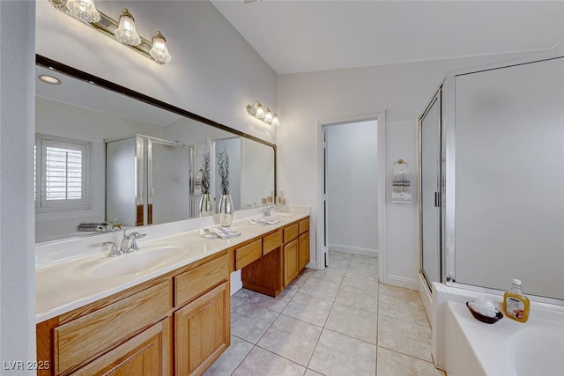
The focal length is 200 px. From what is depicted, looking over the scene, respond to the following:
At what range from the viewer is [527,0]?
1.66 meters

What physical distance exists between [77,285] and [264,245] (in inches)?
47.5

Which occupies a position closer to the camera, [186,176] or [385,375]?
[385,375]

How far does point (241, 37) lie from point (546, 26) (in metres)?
2.95

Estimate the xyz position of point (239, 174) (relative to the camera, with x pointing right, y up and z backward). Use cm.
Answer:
(-48, 15, -228)

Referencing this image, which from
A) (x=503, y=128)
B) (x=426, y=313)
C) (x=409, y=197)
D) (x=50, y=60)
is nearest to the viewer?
(x=50, y=60)

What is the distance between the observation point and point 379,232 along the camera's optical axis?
2.53 metres

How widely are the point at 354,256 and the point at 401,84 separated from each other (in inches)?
101

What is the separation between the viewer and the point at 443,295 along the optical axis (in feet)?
4.44

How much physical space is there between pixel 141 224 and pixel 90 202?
30cm

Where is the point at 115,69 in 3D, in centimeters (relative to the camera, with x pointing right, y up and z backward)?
(-98, 70, -120)

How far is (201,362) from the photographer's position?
1.16 metres

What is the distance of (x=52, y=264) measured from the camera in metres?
0.96

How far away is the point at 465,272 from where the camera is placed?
1463 millimetres

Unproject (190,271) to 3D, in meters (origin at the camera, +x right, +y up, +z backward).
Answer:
(-0.49, -0.45, -1.08)

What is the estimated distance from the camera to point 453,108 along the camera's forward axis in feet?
4.88

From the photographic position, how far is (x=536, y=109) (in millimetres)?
1479

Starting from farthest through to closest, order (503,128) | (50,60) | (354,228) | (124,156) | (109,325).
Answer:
1. (354,228)
2. (503,128)
3. (124,156)
4. (50,60)
5. (109,325)

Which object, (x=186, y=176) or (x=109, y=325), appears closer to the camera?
(x=109, y=325)

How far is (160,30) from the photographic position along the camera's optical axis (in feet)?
4.70

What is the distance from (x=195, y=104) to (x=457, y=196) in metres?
2.19

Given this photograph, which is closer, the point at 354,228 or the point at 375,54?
the point at 375,54

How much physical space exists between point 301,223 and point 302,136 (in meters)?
1.22
